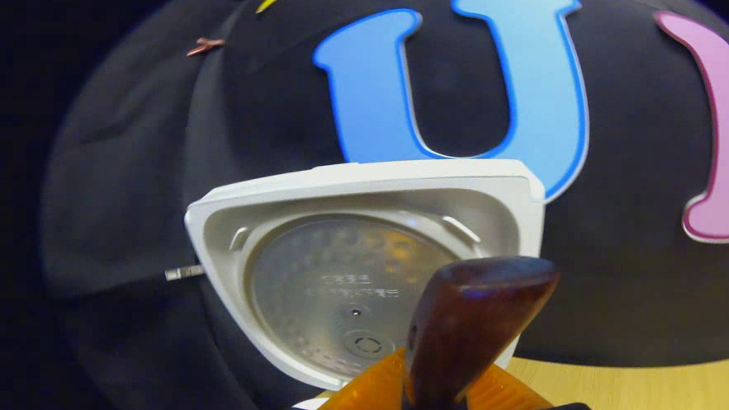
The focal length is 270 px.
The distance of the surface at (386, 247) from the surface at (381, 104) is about 19.6 centimeters.
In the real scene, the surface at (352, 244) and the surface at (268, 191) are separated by 5.7 centimeters, point to point.
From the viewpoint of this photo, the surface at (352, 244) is 14.7 centimeters away.
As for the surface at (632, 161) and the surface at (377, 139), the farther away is the surface at (377, 139).
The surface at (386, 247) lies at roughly 14.1 centimeters from the camera.
